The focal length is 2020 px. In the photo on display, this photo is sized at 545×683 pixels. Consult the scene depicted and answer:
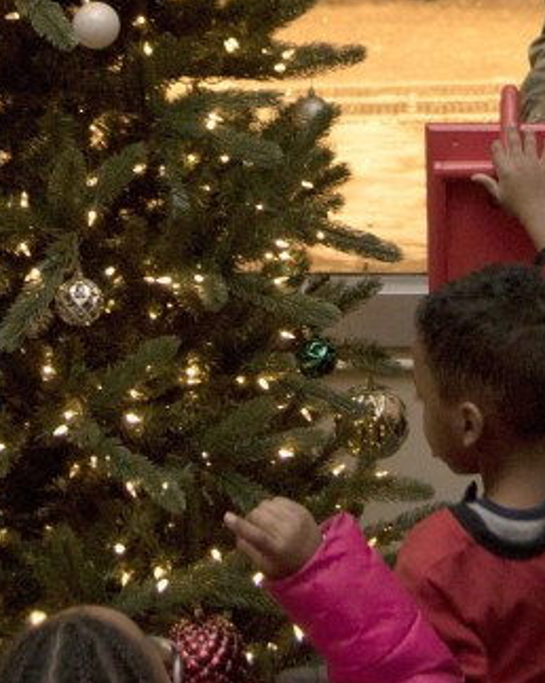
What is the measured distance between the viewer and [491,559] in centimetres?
203

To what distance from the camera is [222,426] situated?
2.81m

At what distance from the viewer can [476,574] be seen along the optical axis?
203cm

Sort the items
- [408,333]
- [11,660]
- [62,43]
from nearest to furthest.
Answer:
[11,660]
[62,43]
[408,333]

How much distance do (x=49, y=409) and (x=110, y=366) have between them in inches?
4.1

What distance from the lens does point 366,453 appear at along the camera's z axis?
309cm

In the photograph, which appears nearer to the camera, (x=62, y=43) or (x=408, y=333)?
(x=62, y=43)

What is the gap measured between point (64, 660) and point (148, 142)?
1.29 m

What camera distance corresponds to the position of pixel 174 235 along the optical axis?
9.25 feet

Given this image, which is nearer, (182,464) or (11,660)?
(11,660)

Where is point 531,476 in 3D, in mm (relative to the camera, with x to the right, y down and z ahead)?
(264, 138, 2076)

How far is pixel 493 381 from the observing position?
204 centimetres

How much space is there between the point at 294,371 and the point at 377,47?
188 cm

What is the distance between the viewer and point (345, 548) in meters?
1.85

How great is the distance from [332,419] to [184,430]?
0.42 m

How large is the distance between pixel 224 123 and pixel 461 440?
1.00 meters

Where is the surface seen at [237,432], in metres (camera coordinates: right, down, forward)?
(-0.05, 0.13, 2.82)

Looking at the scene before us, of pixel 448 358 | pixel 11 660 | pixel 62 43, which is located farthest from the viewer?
pixel 62 43

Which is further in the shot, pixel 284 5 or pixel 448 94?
pixel 448 94

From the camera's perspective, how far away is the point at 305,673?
4.14 m

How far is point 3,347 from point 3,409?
203 millimetres

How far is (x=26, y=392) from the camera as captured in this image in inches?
113

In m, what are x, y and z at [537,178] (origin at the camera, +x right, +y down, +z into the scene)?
(0.31, -0.19, 2.35)
